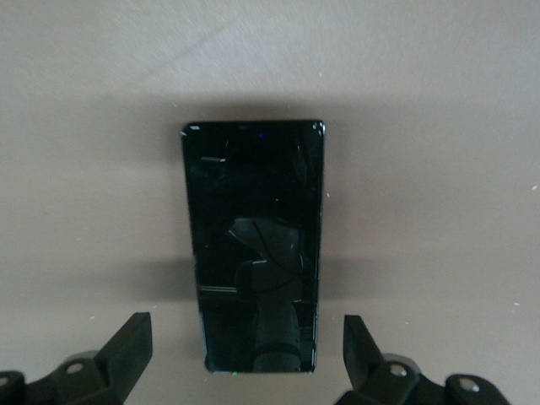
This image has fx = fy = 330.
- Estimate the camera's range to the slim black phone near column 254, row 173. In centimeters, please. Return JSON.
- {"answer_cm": 16.2}
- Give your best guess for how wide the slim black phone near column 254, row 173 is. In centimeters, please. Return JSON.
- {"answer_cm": 6.8}
